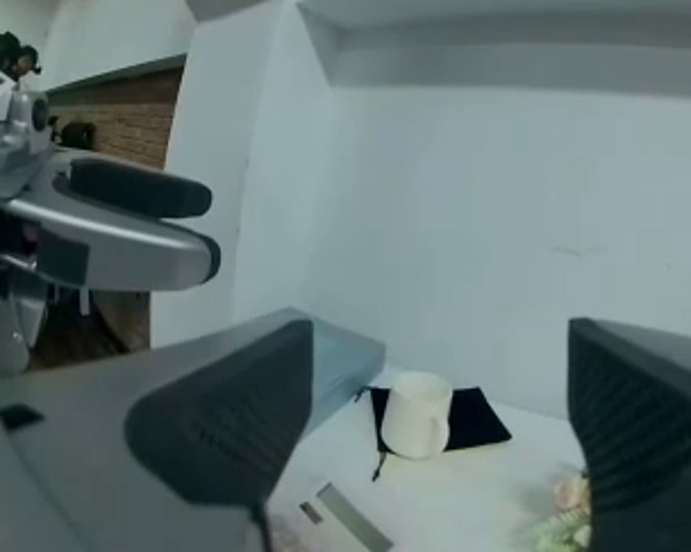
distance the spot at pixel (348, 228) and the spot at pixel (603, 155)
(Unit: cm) roughly 54.7 centimetres
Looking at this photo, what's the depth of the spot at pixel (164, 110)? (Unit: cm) roughly 134.1 centimetres
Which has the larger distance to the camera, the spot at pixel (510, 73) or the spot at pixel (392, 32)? the spot at pixel (392, 32)
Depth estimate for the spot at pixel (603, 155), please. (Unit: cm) roughly 44.7 centimetres
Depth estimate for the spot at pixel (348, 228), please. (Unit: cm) roughly 78.3 centimetres
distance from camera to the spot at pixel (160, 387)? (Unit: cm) roughly 6.4 centimetres
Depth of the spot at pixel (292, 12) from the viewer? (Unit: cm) roughly 60.5 centimetres
